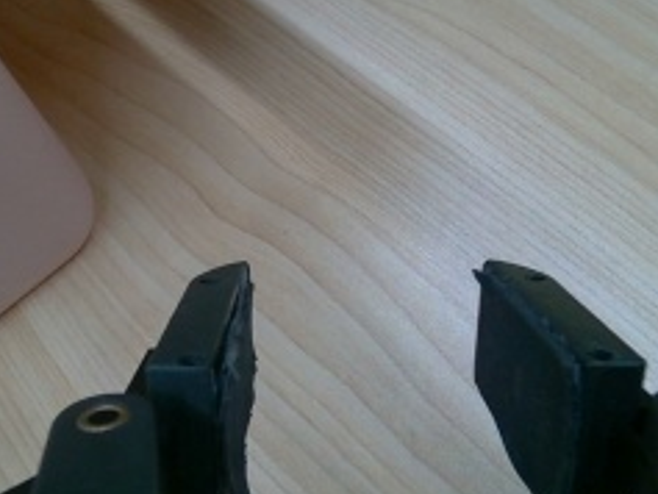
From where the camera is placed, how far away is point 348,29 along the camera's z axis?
236 mm

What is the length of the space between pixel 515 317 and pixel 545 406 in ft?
0.046

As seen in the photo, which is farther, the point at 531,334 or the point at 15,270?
the point at 15,270

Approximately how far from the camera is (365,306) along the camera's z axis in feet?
0.608

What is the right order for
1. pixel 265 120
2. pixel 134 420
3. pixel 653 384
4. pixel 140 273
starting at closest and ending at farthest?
pixel 134 420 < pixel 653 384 < pixel 140 273 < pixel 265 120

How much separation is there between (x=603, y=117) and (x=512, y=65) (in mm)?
37

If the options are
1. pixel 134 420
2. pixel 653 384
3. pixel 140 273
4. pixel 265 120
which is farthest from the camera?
pixel 265 120

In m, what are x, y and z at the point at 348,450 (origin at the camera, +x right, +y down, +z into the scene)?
(0.005, 0.057, 0.167)

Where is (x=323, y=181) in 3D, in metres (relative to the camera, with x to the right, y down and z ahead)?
(-0.002, -0.022, 0.206)

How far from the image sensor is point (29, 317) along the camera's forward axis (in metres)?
0.190

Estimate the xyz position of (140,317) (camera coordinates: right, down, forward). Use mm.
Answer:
(-59, 22, 188)

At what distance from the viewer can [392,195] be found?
202 millimetres

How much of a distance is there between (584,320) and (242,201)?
14.2 cm

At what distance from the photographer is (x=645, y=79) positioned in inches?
8.52

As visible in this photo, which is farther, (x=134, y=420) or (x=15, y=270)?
(x=15, y=270)

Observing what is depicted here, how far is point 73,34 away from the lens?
245 mm

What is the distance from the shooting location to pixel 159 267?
195mm

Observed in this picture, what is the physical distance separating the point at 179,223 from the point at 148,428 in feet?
0.470

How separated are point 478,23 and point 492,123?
4.7 centimetres

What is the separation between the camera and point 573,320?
0.080 meters

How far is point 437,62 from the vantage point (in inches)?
8.88

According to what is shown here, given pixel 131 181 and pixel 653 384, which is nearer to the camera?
pixel 653 384

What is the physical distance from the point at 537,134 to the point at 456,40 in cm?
5.0
